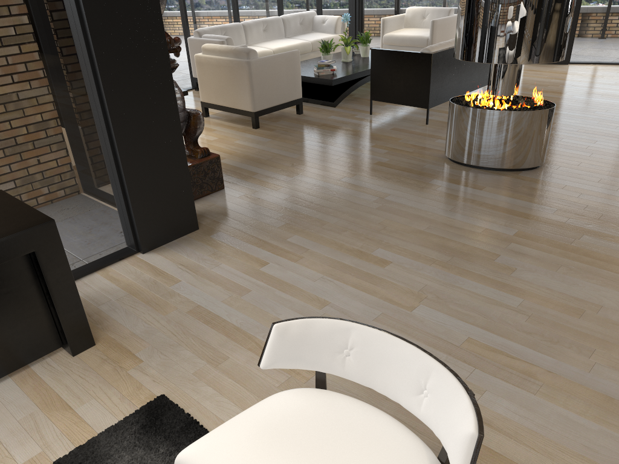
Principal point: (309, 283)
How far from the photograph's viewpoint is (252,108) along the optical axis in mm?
6087

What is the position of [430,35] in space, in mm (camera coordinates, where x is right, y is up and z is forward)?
(1871, 3826, 8237)

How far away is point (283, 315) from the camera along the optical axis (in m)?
3.01

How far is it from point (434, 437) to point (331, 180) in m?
2.97

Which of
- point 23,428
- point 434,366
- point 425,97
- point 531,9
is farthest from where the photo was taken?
point 425,97

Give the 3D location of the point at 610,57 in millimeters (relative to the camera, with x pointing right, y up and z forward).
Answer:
(4697, 3523, 8335)

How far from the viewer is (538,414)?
7.53ft

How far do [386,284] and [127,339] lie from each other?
1.52 m

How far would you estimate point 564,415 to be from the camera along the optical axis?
2286mm

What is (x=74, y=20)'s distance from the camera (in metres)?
2.98

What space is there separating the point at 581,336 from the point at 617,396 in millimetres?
435

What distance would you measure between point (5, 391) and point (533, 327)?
2.67m

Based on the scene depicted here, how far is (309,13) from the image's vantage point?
9051mm

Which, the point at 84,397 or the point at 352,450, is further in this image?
the point at 84,397

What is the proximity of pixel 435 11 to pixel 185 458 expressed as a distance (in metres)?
8.89

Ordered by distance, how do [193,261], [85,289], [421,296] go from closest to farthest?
[421,296]
[85,289]
[193,261]

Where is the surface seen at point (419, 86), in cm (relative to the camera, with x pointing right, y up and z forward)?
(121, 218, 590)

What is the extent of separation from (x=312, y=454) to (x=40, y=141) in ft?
8.21

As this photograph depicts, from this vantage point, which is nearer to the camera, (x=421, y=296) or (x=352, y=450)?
(x=352, y=450)

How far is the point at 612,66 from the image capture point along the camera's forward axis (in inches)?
323

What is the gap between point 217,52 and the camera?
6.18 metres

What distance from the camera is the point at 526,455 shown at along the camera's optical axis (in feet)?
6.94

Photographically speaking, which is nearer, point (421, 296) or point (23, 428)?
point (23, 428)
